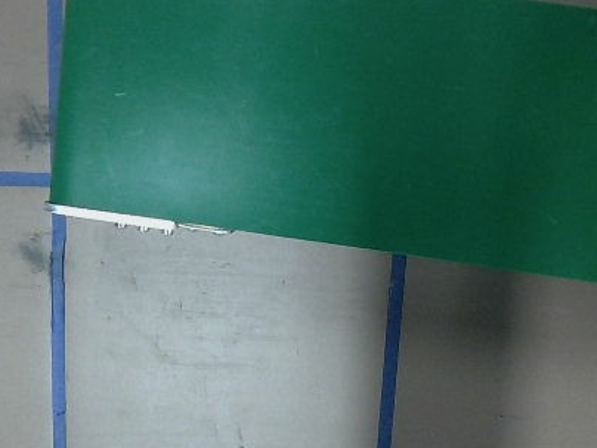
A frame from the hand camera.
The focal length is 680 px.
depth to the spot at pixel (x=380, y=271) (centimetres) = 47.8
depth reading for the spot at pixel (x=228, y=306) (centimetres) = 48.4
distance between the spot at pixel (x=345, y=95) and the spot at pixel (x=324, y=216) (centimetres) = 7.0
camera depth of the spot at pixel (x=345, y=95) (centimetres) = 40.0
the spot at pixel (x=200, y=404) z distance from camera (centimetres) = 49.2
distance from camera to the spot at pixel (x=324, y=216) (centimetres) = 40.4
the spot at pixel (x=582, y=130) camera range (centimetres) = 39.9
